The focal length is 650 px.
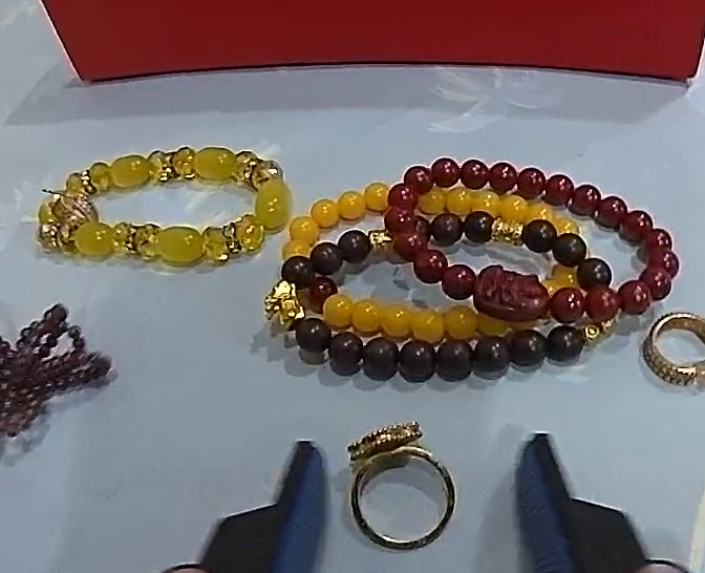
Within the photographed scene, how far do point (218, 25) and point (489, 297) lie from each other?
0.144m

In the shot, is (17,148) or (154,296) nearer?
(154,296)

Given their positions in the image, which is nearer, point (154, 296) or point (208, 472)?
point (208, 472)

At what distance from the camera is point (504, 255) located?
15.7 cm

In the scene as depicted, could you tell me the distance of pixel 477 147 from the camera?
0.591 feet

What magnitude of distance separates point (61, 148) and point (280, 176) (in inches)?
4.00

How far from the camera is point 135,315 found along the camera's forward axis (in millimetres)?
167

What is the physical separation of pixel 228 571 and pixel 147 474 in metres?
0.063

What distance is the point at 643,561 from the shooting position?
0.260ft

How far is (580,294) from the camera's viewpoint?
0.131 m

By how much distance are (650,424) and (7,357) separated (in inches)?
6.29

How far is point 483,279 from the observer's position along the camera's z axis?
136 millimetres

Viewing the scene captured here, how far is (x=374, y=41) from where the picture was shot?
20.5cm

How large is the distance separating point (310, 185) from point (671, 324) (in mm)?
104

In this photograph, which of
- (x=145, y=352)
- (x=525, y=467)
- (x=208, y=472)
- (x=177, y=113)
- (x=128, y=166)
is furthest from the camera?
(x=177, y=113)

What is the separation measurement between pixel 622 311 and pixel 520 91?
0.089 metres

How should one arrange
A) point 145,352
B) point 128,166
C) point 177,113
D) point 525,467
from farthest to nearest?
point 177,113 > point 128,166 > point 145,352 > point 525,467

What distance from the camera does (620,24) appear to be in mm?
174

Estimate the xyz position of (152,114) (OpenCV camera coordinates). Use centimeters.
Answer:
(-7.3, -6.2, 22.3)

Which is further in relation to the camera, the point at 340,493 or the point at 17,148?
the point at 17,148

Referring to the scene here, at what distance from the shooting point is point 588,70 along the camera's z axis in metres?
0.194

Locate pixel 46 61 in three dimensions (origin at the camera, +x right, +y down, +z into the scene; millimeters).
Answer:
(-150, -108, 277)

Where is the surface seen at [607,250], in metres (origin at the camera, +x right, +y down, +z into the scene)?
(0.063, -0.009, 0.151)
